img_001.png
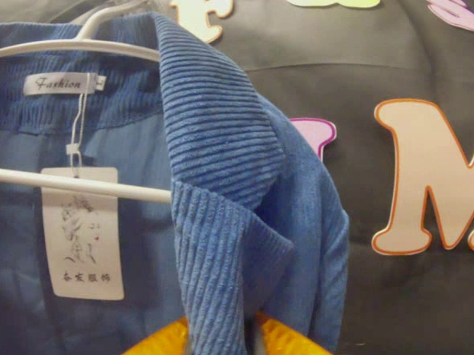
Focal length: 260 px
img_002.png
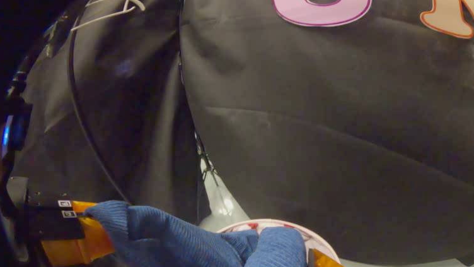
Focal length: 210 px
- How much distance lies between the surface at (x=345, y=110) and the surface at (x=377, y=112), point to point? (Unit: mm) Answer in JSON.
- {"estimate_mm": 73}
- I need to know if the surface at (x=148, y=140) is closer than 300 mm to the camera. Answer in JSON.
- {"estimate": false}
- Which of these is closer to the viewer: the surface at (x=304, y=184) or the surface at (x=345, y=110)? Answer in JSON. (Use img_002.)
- {"estimate": "surface at (x=345, y=110)"}
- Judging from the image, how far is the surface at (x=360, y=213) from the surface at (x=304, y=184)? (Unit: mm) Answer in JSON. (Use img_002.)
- {"estimate_mm": 195}
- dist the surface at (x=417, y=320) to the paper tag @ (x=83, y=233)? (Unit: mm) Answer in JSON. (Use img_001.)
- {"estimate_mm": 552}
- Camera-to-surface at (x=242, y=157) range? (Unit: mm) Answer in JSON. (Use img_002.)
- {"estimate_mm": 660}
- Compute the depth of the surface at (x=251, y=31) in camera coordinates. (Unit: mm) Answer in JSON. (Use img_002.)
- {"estimate_mm": 491}
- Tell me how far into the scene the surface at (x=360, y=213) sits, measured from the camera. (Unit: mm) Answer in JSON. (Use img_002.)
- {"estimate_mm": 448}
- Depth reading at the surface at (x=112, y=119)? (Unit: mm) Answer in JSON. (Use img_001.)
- {"estimate_mm": 139}
